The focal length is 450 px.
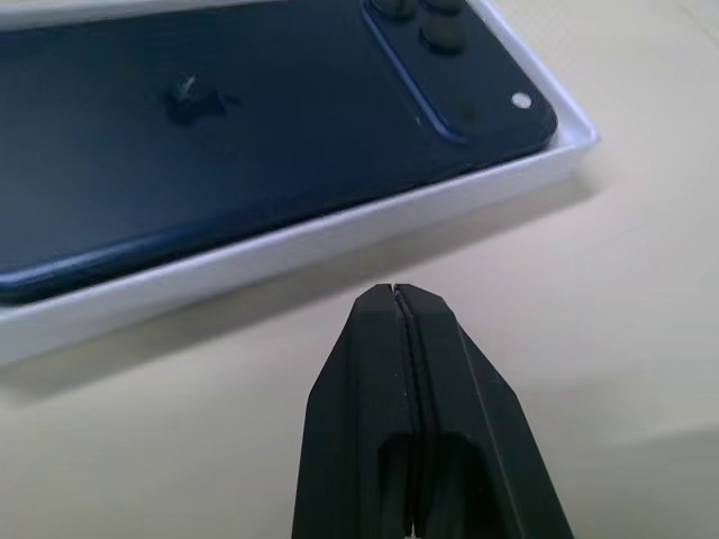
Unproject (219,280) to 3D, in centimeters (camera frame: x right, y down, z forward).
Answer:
(-3.4, 0.3, 11.2)

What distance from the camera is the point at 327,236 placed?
0.386 feet

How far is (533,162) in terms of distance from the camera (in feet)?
0.45

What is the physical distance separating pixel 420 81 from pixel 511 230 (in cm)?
5.8

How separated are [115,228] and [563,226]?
131 mm

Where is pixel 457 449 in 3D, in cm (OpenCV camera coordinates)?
(1.4, 2.4, 5.7)

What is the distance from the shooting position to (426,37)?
15.5 centimetres

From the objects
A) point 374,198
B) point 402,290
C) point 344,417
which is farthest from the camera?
point 374,198

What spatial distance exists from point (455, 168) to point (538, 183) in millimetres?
32

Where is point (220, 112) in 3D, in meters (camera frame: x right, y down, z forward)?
(-0.039, -0.046, 0.128)

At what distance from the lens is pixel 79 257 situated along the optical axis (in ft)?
0.34

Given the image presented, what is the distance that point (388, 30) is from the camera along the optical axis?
0.517ft

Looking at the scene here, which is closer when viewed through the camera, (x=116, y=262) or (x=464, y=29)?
(x=116, y=262)

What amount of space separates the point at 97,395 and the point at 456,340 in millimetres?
84

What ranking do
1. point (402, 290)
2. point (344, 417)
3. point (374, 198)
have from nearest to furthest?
point (344, 417), point (402, 290), point (374, 198)

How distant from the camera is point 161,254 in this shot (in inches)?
4.29

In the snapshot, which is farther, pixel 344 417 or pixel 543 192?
pixel 543 192

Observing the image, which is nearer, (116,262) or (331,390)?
(331,390)

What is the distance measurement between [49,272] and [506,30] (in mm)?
169

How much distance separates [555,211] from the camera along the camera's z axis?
0.475ft

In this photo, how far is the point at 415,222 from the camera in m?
0.13

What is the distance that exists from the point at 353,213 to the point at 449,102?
0.06 meters

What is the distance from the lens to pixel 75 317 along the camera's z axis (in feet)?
0.33
